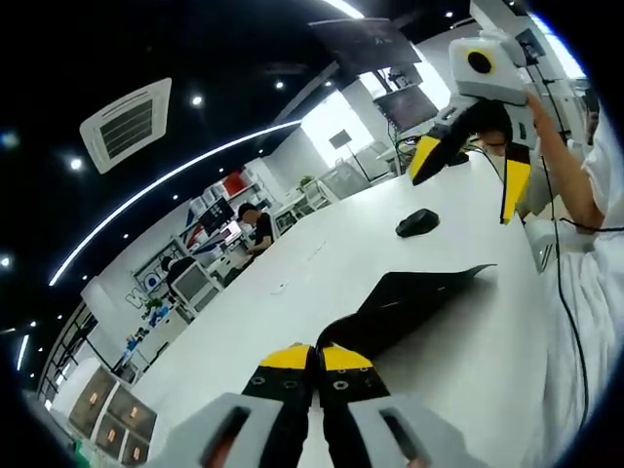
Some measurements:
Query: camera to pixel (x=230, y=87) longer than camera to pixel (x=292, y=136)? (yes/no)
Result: No.
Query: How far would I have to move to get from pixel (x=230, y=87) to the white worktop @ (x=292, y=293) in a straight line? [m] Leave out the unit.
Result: 3.31
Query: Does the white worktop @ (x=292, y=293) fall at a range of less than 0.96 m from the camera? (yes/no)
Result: Yes.
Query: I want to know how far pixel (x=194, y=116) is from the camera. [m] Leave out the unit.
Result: 2.28
